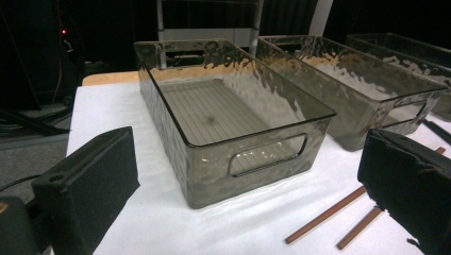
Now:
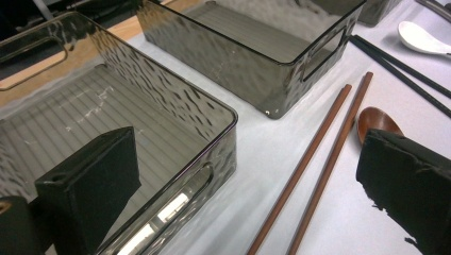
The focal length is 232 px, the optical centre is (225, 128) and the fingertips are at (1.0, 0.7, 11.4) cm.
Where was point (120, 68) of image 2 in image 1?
[236, 82]
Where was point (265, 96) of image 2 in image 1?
[347, 128]
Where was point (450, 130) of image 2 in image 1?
out of view
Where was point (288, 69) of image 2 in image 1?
[376, 106]
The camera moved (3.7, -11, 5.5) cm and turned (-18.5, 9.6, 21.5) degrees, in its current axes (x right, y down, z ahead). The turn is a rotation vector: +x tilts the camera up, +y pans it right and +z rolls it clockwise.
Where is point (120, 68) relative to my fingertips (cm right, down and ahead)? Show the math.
Match in image 1: (236, 82)
Lens distortion: small
Without the rotation = (236, 82) rotated by (18.5, -9.6, -21.5) degrees = (161, 3)
Disparity in y = 3 - 68 = -65 px
Pixels from centre = 3 - 128 = -125 px
Depth = (focal length * move down - pixels from centre * move ahead) / disparity = (232 * (-11) - (-125) * 5.5) / (-65) = (-2552 - (-687.5)) / (-65) = -1864.5 / (-65) = 28.7 cm
Right of the camera = (x - centre x) * depth / focal length = (120 - 225) * 28.7 / 232 = -13.0 cm
Down from the camera = (y - centre y) * depth / focal length = (68 - 128) * 28.7 / 232 = -7.4 cm
Offset = (right, down, depth) - fingertips = (-13.0, -7.4, 28.7) - (1.0, 0.7, 11.4) = (-14.0, -8.1, 17.3) cm
Between the fingers? no
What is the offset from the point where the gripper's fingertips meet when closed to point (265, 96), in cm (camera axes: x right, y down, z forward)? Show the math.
Match in image 1: (347, 128)
Lens distortion: small
Without the rotation = (347, 128) rotated by (18.5, -9.6, -21.5) degrees = (287, 15)
Disparity in y = 15 - 96 = -81 px
Pixels from centre = 15 - 128 = -113 px
Depth = (focal length * move down - pixels from centre * move ahead) / disparity = (232 * (-11) - (-113) * 5.5) / (-81) = (-2552 - (-621.5)) / (-81) = -1930.5 / (-81) = 23.8 cm
Right of the camera = (x - centre x) * depth / focal length = (265 - 225) * 23.8 / 232 = 4.1 cm
Down from the camera = (y - centre y) * depth / focal length = (96 - 128) * 23.8 / 232 = -3.3 cm
Offset = (right, down, depth) - fingertips = (4.1, -3.3, 23.8) - (1.0, 0.7, 11.4) = (3.1, -4.0, 12.4) cm
Between the fingers? no
